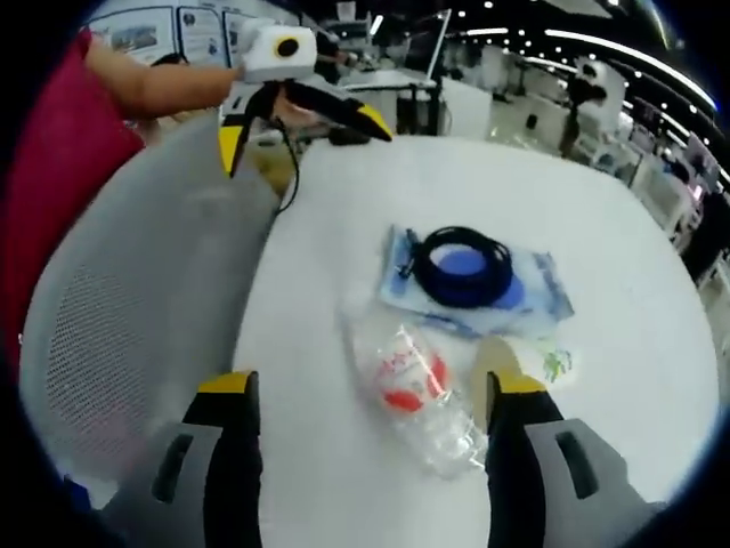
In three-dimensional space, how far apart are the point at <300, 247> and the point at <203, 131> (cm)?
20.3 cm
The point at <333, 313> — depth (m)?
0.232 m
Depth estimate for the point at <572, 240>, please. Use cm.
29.8 cm
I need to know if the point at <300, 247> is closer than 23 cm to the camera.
no
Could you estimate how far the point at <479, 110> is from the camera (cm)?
154.0 cm
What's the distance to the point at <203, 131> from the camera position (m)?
0.210 m
